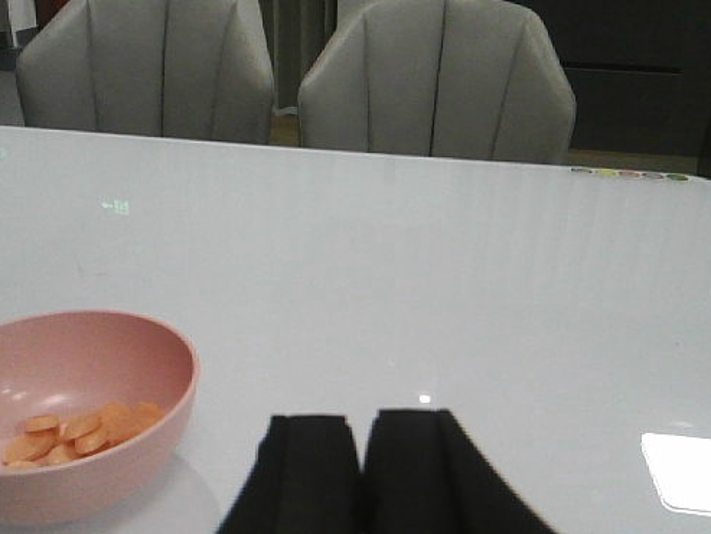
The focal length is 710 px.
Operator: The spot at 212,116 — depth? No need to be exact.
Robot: approximately 1295 mm
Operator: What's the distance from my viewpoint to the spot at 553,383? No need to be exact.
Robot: approximately 450 mm
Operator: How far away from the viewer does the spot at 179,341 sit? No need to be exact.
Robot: approximately 373 mm
